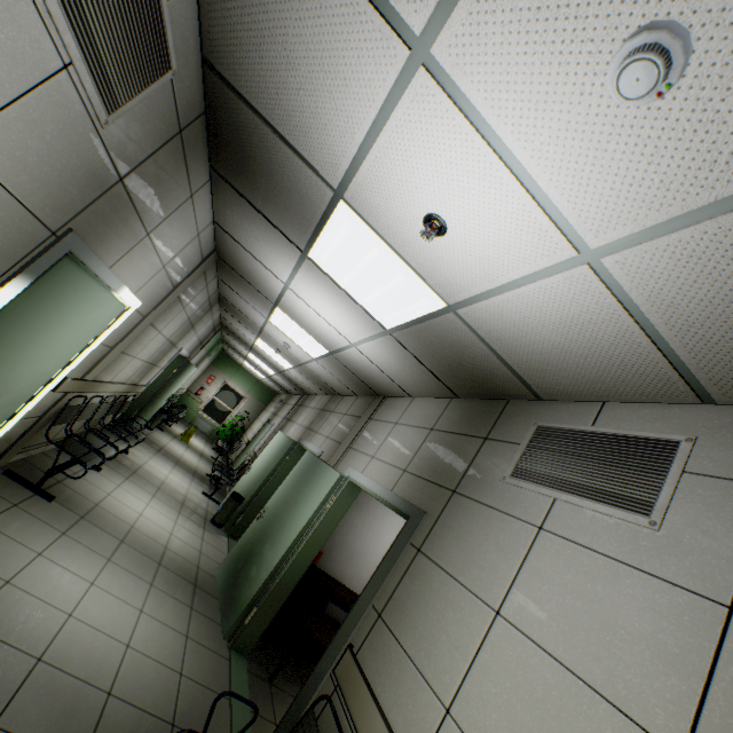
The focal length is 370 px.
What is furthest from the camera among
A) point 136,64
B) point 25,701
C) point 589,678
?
point 25,701

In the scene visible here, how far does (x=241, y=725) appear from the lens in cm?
294

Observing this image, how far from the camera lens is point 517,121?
1266 mm

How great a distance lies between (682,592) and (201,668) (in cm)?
373

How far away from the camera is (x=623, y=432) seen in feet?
6.56

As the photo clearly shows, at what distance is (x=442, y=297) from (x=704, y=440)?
1494mm

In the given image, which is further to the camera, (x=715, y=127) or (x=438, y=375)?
(x=438, y=375)

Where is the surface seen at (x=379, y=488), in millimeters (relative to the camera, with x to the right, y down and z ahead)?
(129, 1193, 3584)

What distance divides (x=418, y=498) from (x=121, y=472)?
17.7 feet

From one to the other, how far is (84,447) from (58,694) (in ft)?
9.68

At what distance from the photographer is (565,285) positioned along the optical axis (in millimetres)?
1703

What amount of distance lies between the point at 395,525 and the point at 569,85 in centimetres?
526

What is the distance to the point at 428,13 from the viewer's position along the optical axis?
1168mm

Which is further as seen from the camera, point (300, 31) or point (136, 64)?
point (136, 64)

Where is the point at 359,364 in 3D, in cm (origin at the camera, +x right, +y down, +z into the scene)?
(-10, -2, 480)

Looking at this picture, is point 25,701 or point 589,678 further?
point 25,701

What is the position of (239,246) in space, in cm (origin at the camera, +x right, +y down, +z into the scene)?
(-138, -130, 399)

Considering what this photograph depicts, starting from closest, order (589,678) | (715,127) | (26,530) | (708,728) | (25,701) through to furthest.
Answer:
1. (715,127)
2. (708,728)
3. (589,678)
4. (25,701)
5. (26,530)

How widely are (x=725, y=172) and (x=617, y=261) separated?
1.43ft

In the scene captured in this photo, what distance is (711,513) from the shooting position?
1469 mm

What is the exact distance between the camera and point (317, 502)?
14.1ft

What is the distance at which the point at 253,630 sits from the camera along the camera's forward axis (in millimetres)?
3838

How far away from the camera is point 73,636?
8.73ft
